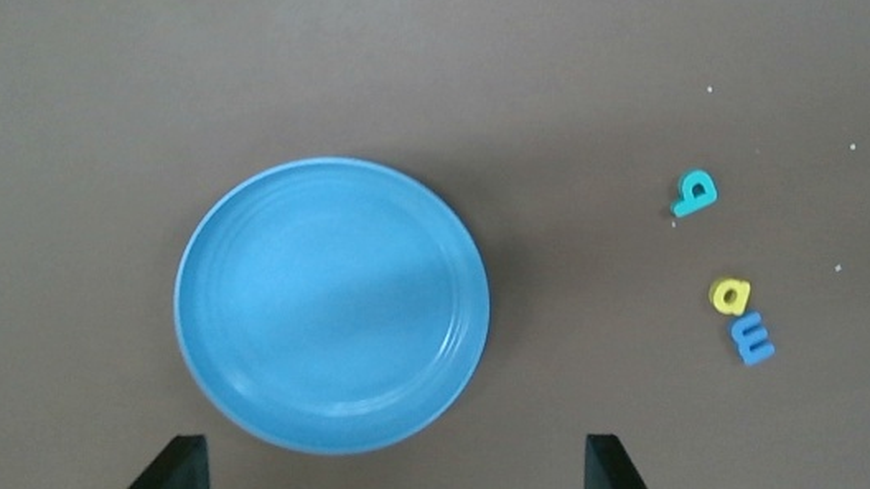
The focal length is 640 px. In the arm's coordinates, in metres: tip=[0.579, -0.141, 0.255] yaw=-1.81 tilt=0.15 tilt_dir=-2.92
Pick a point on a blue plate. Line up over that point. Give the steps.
Blue plate: at (332, 295)
Going straight down, the gripper lands at: (395, 218)
Offset right in the image ≈ -0.044 m
Offset up in the image ≈ -0.051 m
Image right, in the arm's axes = (cos(yaw), sin(yaw)) = (cos(-1.81), sin(-1.81)) = (-0.237, -0.972)
Image up, in the arm's axes = (-sin(yaw), cos(yaw)) = (0.972, -0.237)
Move = offset right × image right + offset up × image up = -0.044 × (-0.237, -0.972) + (-0.051) × (0.972, -0.237) = (-0.039, 0.055) m
Goal = tip + move = (0.579, -0.141) + (-0.039, 0.055) = (0.540, -0.086) m
Length of the move = √((-0.039)² + 0.055²) = 0.067 m
Lined up to begin with (within 0.02 m)? 0.067 ≥ 0.02, so no
